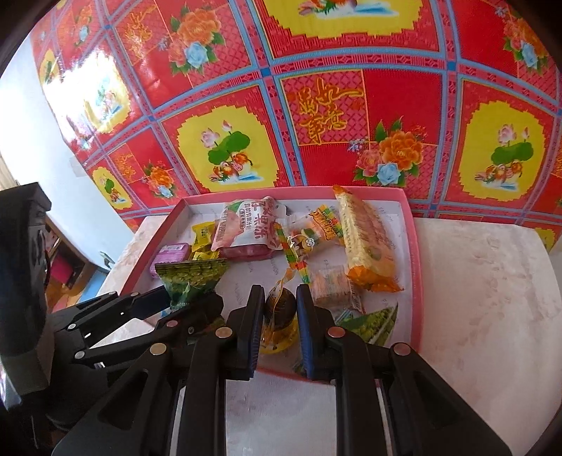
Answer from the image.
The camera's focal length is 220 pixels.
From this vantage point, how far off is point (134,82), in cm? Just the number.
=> 15.0
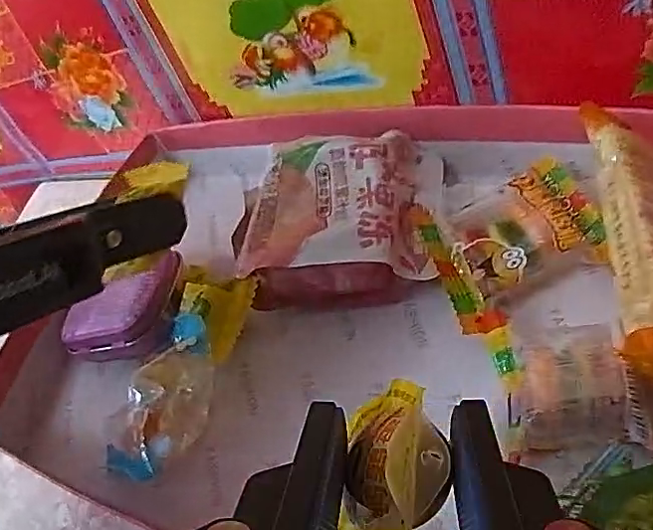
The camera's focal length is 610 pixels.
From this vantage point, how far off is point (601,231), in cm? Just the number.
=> 18.0
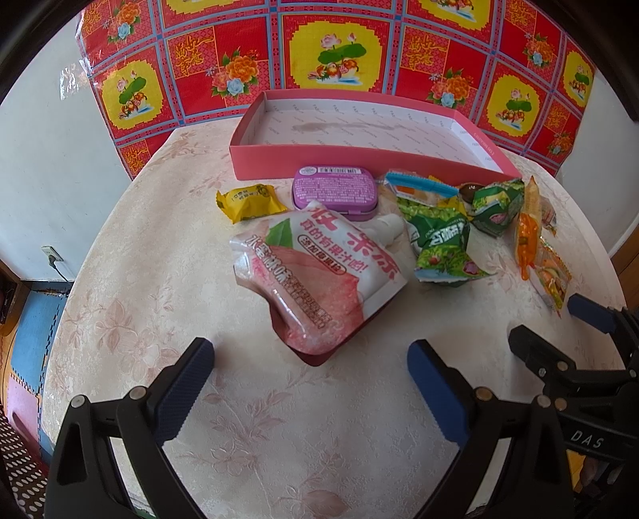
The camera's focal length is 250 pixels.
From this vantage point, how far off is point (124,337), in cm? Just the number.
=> 11.1
